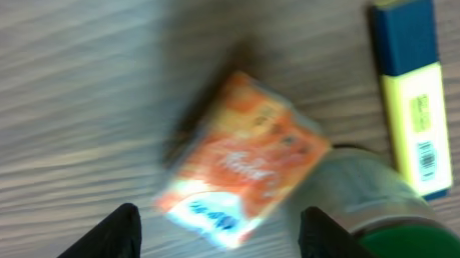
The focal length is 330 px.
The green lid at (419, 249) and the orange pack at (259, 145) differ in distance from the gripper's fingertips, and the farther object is the green lid.
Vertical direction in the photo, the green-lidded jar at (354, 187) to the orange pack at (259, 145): up.
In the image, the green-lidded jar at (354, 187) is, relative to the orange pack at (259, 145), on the right.
